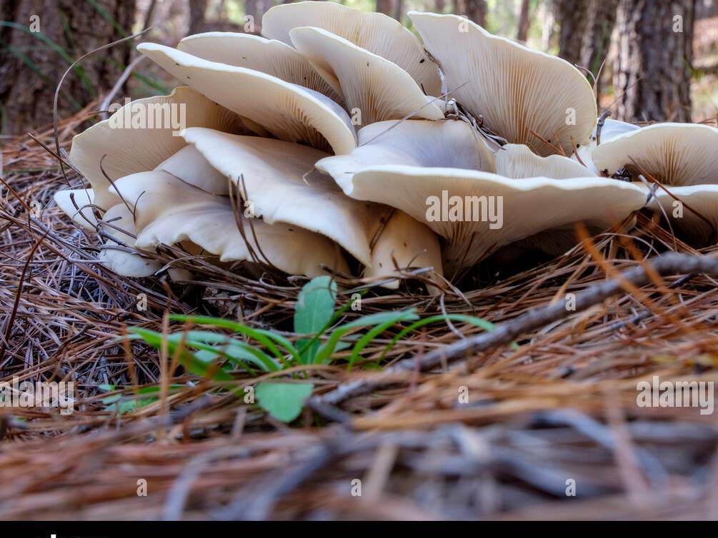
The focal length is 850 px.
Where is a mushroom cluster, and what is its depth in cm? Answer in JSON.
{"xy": [400, 152], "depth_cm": 32.3}
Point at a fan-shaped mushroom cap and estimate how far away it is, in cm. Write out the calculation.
Location: (473, 190)
Edge pixels: (316, 165), (626, 217)
Size in the image = √((626 - 316)² + (217 - 165)²) = 314 px
Actual size ≈ 11.3 cm
Distance from the camera = focal length × actual size / size in the image = 850 × 11.3 / 314 = 30.6 cm
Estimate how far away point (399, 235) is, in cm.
32.2
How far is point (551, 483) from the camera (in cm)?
19.4
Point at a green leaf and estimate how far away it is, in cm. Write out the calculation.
Location: (314, 313)
Edge pixels: (302, 362), (323, 276)
Size in the image = √((323 - 302)² + (362 - 276)²) = 89 px
Actual size ≈ 3.0 cm
Distance from the camera = focal length × actual size / size in the image = 850 × 3.0 / 89 = 28.7 cm
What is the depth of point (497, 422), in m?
0.216
